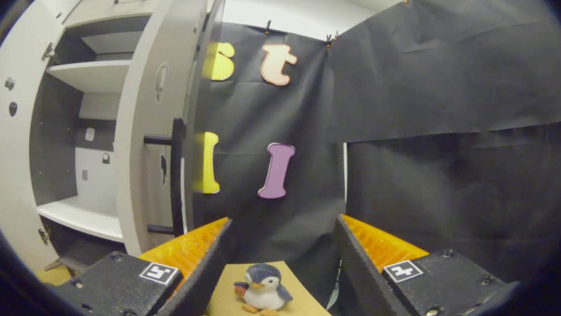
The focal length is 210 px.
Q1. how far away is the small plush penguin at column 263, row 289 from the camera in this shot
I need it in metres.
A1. It's 0.540 metres away.

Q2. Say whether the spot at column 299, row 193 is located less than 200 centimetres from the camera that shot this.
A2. yes

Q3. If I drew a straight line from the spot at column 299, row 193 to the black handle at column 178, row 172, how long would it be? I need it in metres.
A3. approx 0.851 metres

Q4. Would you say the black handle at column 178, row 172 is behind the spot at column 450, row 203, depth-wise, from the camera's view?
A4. no

